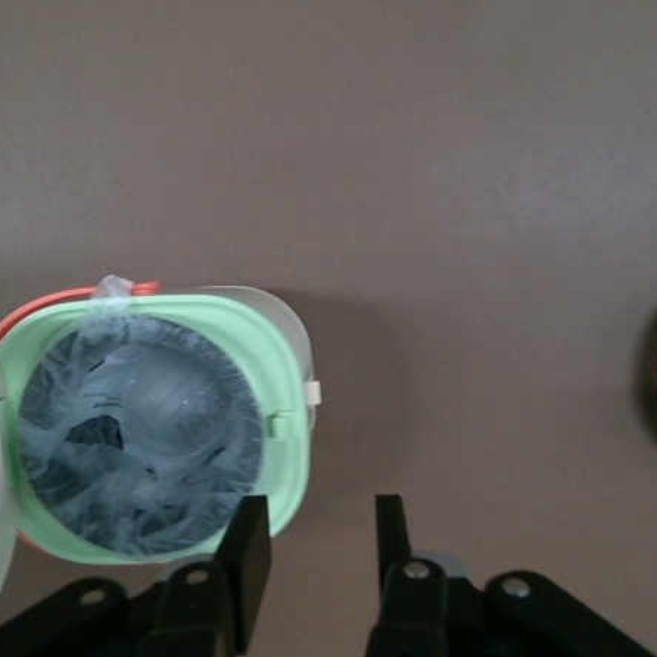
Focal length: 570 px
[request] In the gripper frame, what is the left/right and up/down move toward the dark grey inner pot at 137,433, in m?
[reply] left by 0.114 m / down by 0.032 m
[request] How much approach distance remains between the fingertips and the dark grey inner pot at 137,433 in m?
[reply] 0.154 m
